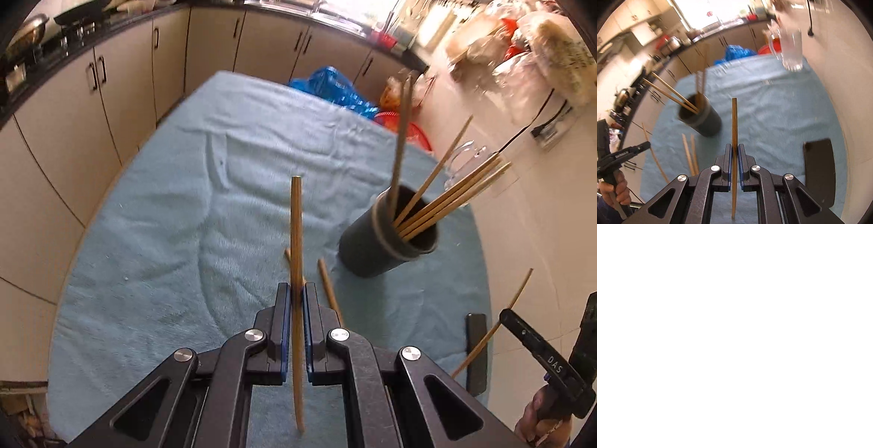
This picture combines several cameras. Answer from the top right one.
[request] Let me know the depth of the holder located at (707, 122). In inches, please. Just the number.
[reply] 9.4
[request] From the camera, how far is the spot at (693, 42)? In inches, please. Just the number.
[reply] 47.6
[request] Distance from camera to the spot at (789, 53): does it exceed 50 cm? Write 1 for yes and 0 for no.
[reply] 0
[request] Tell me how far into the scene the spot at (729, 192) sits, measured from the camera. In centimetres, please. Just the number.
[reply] 18.5
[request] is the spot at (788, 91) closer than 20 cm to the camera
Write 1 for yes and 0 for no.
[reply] 0
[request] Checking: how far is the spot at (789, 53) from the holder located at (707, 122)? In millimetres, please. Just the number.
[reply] 342
